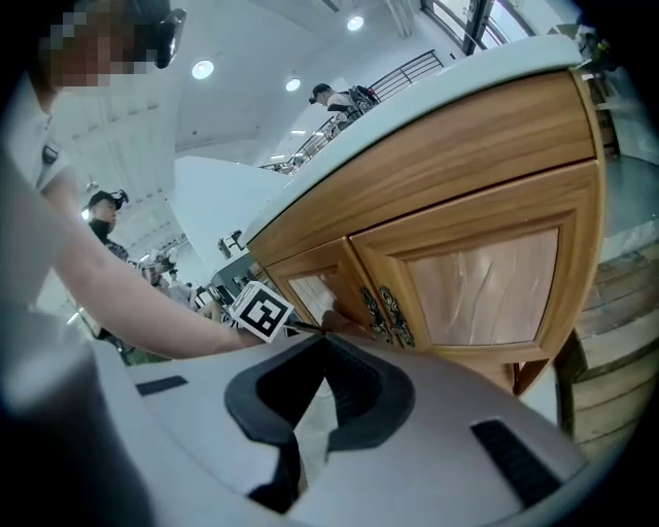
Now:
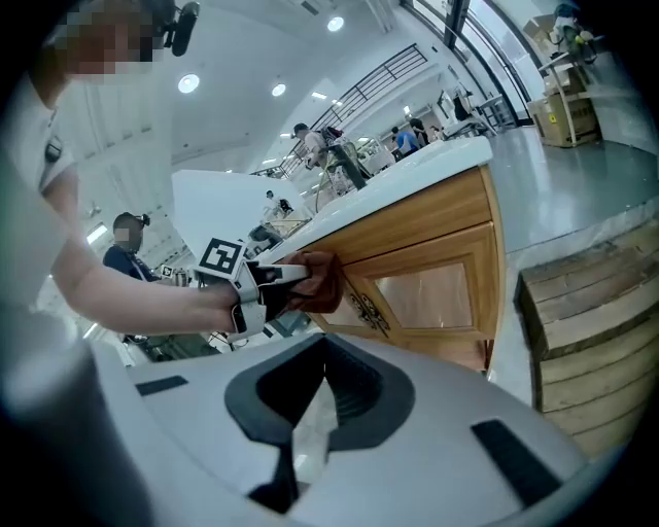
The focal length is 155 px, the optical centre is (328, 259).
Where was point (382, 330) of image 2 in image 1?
[401, 345]
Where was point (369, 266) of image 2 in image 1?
[402, 232]
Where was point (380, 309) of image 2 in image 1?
[407, 313]
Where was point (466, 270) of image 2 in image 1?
[560, 244]
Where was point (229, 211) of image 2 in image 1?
[231, 202]
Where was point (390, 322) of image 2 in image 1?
[418, 335]
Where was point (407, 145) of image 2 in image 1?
hidden
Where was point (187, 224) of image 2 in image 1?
[187, 211]
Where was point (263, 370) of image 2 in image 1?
on the gripper
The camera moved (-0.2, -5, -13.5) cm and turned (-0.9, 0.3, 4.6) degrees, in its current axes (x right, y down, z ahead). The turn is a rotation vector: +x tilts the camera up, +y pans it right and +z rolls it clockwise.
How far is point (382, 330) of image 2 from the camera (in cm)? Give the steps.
Same point in image 1: (401, 345)
Lens distortion: too large to triangulate
Depth ≈ 39.2 cm
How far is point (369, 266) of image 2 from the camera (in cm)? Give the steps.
Same point in image 1: (402, 232)
Lens distortion: small
Corrected for the turn = (402, 232) rotated by (0.9, -0.3, -4.6) degrees = (399, 224)
Parallax in y = 224 - 266 = -42 px
Pixels from centre = 224 - 259 = -35 px
Depth = (focal length · move down - pixels from centre · move ahead) / parallax = (155 · (-5) - (-35) · (-13.5)) / (-42) = (-775 - 472.5) / (-42) = -1247.5 / (-42) = 29.7 cm
